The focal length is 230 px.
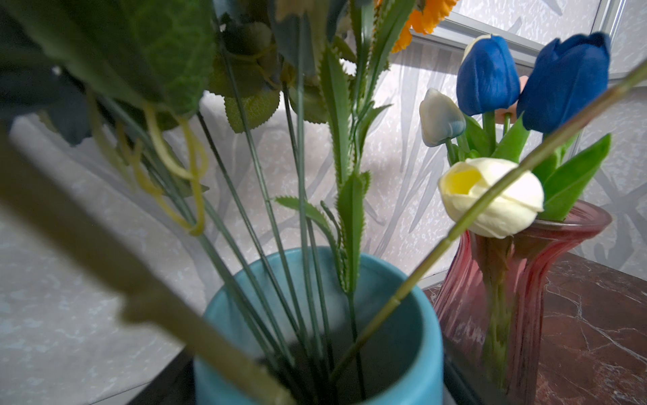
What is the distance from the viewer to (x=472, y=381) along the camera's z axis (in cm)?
6.3

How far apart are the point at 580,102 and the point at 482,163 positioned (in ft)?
0.242

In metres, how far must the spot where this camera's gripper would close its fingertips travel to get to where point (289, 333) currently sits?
0.014

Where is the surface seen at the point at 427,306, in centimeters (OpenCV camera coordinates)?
(3.5, 3.2, 7.5)

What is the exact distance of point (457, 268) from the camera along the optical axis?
0.677ft

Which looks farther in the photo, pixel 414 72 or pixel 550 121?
pixel 414 72

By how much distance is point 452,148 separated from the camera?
197 millimetres

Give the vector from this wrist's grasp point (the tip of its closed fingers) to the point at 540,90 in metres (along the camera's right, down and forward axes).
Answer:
(0.120, -0.107, 0.029)

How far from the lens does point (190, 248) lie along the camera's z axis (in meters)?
0.260

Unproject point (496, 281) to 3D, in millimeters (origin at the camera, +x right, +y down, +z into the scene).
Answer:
(138, 59, 178)

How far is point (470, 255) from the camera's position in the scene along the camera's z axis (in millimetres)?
193

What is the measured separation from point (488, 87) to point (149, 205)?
300 mm

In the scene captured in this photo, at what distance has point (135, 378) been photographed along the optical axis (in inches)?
10.51

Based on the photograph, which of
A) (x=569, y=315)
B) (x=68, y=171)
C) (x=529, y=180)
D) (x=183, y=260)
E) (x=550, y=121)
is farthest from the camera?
(x=569, y=315)

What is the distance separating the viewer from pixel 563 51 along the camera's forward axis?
0.119m

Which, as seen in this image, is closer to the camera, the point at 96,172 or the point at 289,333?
the point at 289,333

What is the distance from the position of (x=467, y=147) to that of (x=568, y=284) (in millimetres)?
483

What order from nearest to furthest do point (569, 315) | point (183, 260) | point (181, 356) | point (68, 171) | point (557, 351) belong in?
point (181, 356) < point (68, 171) < point (183, 260) < point (557, 351) < point (569, 315)

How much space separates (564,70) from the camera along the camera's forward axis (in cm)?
11.5

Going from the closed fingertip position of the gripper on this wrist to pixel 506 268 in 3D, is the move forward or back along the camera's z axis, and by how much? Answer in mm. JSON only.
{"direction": "forward", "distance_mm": 77}

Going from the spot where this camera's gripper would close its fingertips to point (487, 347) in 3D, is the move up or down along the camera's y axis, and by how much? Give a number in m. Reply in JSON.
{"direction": "down", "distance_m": 0.066}

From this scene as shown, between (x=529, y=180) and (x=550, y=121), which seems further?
(x=550, y=121)

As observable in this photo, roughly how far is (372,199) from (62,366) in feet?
1.336

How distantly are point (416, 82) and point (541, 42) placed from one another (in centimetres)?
33.9

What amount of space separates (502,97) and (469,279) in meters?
0.135

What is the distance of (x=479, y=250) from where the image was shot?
7.18 inches

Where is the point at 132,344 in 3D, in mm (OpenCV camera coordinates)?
(-216, 152, 257)
